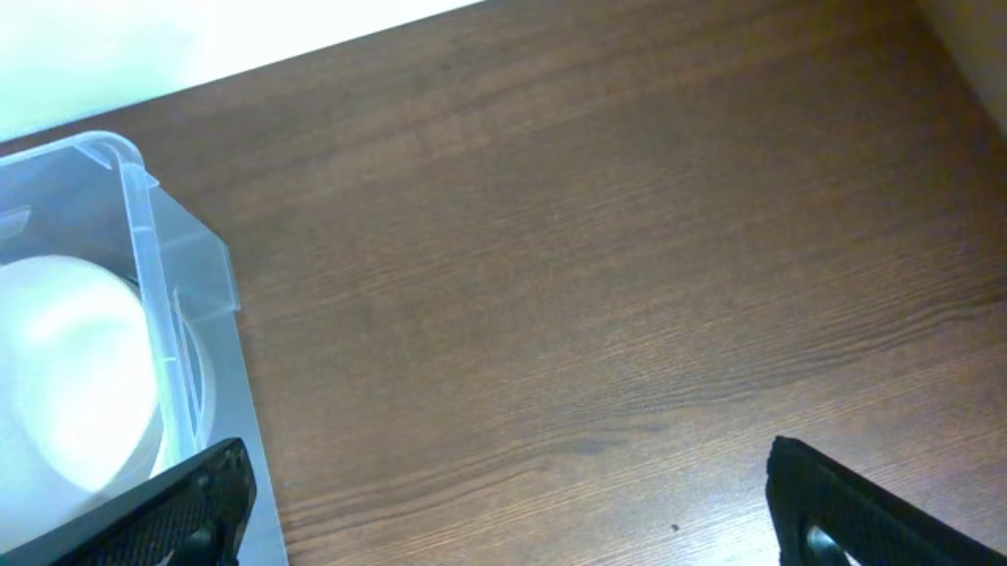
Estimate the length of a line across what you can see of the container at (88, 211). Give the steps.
True size ≈ 26.1 cm
Opposite edges: (33, 149), (268, 474)
Size in pixels = √((268 - 33)² + (474 - 149)²) = 401 px
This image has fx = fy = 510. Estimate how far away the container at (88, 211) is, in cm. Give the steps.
Distance from the camera = focal length × true size / size in pixels = 510 × 26.1 / 401 = 33.2 cm
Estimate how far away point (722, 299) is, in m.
0.413
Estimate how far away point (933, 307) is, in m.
0.406
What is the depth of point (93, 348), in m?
0.387
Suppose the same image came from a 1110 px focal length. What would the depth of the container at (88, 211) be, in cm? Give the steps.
Distance from the camera = focal length × true size / size in pixels = 1110 × 26.1 / 401 = 72.2 cm
